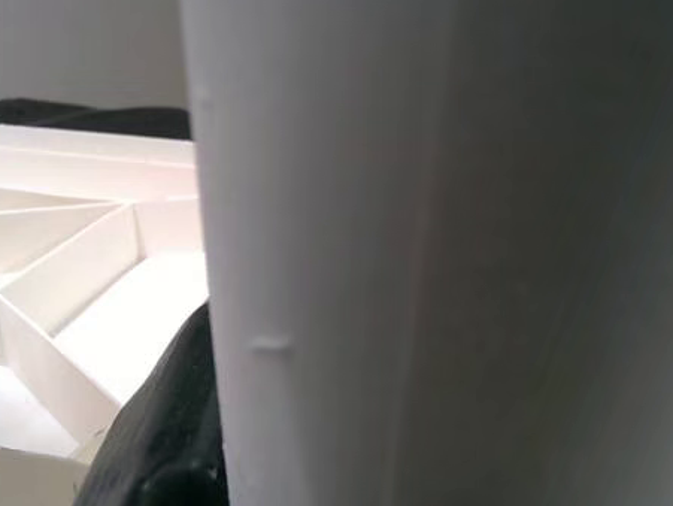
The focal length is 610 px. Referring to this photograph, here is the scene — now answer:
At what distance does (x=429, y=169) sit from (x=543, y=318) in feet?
0.053

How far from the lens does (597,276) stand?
0.162ft

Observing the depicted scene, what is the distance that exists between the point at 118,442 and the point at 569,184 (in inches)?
2.03

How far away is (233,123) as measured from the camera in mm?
54

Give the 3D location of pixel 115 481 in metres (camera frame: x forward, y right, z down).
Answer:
(0.060, -0.022, 0.022)

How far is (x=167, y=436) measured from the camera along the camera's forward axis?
62 millimetres

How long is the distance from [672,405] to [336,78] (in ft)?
0.139

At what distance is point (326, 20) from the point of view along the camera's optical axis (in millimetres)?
45

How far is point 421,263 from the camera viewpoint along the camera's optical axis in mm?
50

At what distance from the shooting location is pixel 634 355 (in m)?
0.053

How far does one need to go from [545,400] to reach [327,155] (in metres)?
0.029

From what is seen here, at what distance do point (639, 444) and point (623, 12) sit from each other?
0.129 ft

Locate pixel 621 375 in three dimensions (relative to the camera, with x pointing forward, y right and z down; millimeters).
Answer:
(54, 25, 11)

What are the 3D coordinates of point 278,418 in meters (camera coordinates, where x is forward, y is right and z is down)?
(0.061, -0.006, 0.016)

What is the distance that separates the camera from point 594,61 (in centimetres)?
4.2

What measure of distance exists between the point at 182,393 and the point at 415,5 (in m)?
0.047

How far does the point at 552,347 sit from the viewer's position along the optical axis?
2.05 inches

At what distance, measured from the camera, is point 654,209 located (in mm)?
47
